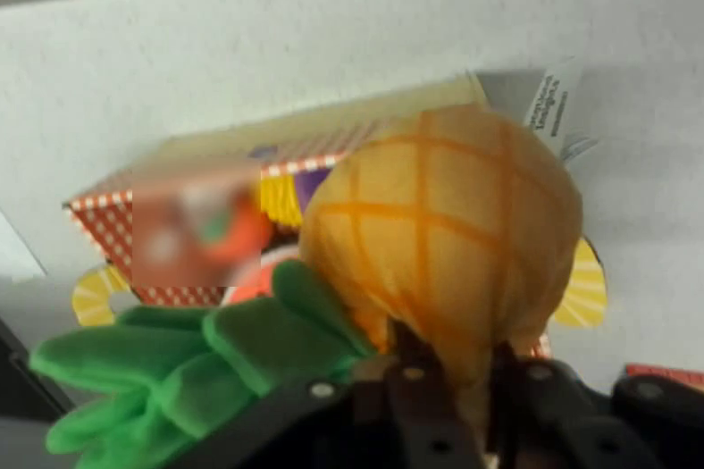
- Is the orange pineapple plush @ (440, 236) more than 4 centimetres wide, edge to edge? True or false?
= True
